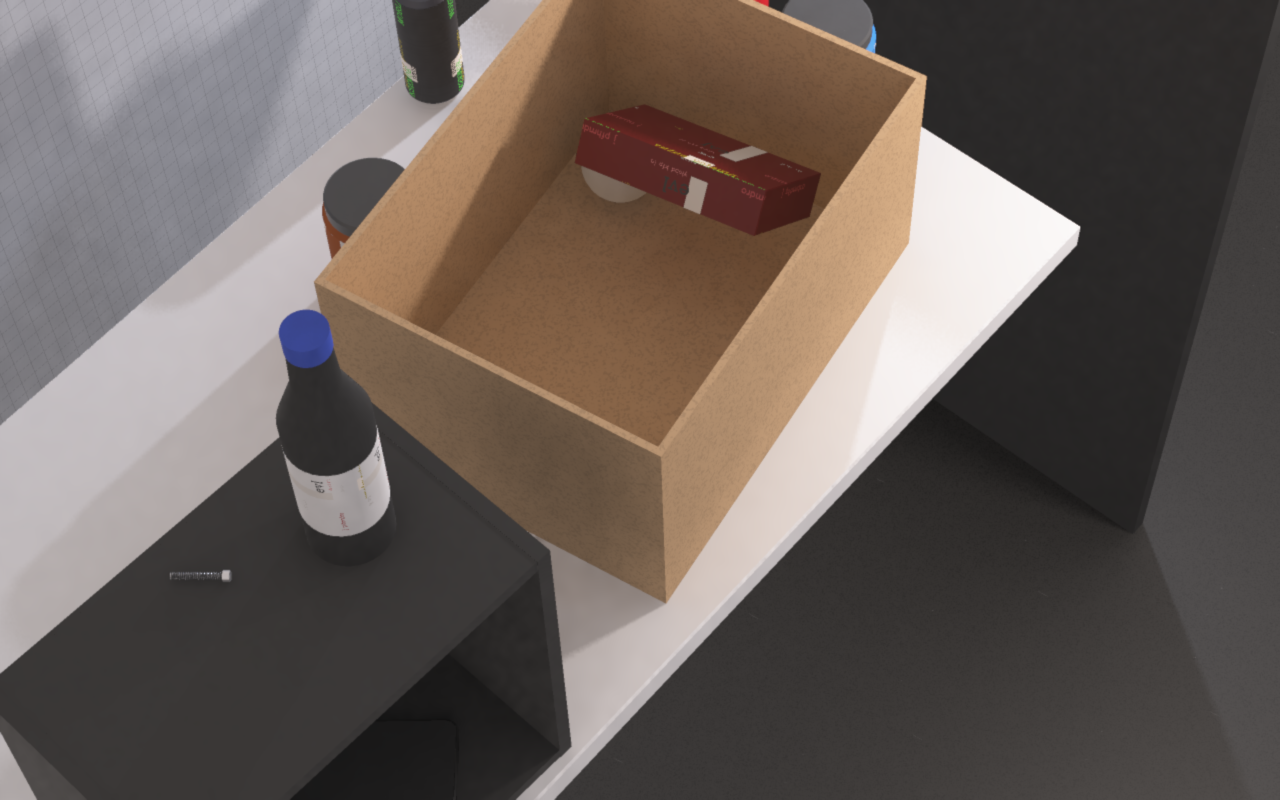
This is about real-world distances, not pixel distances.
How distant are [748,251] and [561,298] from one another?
164 mm

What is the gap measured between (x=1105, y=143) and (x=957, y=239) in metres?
0.433

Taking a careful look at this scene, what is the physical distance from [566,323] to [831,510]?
3.218 feet

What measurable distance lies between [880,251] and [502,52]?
0.352 m

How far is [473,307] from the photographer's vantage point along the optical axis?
2.170 metres

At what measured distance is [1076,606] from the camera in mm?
2999

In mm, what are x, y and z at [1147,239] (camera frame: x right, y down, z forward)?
(514, -163, 2630)

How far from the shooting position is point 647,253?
7.203 ft

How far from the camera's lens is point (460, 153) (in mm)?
2040

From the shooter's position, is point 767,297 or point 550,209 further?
point 550,209

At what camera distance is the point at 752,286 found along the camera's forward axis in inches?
85.62

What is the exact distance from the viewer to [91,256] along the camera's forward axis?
8.484ft

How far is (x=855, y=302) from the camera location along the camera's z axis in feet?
6.977

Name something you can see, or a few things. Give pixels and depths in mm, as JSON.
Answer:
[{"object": "box", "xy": [697, 169], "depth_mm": 2041}]

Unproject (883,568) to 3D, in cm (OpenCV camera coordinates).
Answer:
(28.4, 19.7, 303.3)

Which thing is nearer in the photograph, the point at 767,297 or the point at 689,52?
the point at 767,297

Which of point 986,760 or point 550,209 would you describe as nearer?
point 550,209

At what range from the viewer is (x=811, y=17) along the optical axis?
2167 mm
